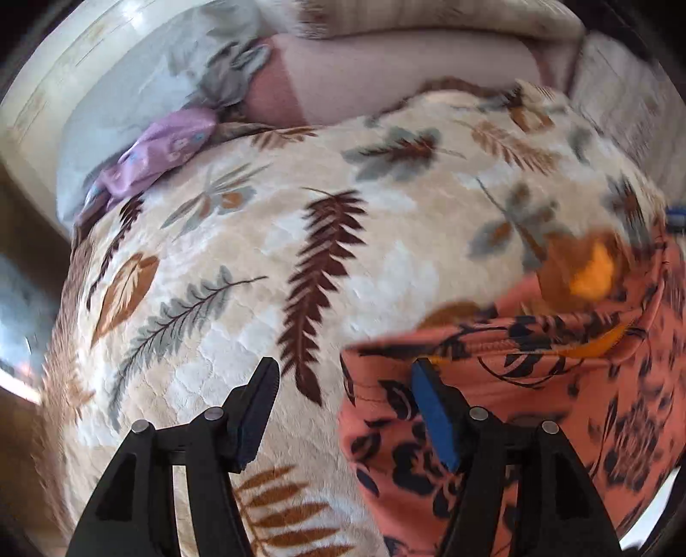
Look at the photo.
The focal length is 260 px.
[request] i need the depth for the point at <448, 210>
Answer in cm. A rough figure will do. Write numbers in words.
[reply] twenty-five centimetres
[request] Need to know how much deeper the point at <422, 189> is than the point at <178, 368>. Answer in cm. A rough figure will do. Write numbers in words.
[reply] seven centimetres
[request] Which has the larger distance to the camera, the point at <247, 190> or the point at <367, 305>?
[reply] the point at <247, 190>
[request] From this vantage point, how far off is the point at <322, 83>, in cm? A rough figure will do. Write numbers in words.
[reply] thirty-six centimetres
